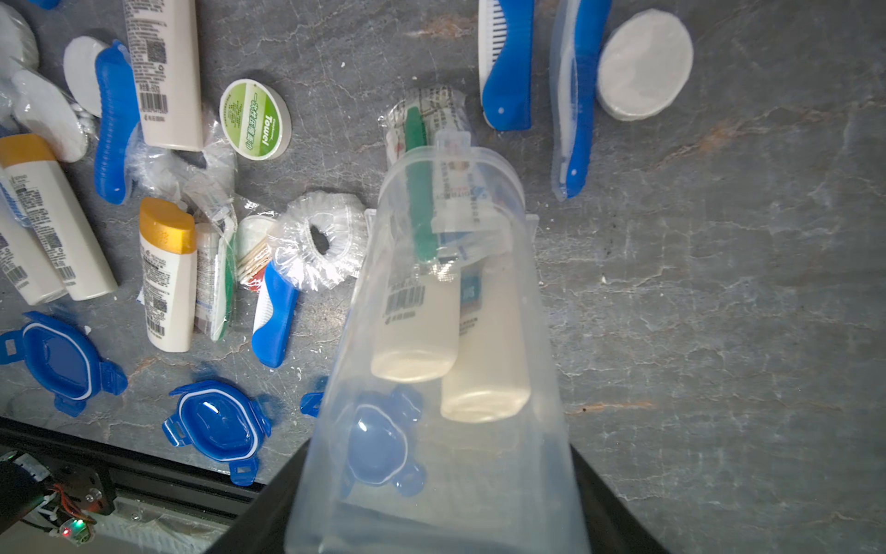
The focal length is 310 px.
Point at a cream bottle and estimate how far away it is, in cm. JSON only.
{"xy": [167, 231], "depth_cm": 20.2}
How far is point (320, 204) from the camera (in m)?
0.211
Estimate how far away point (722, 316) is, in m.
0.201
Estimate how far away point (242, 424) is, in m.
0.294
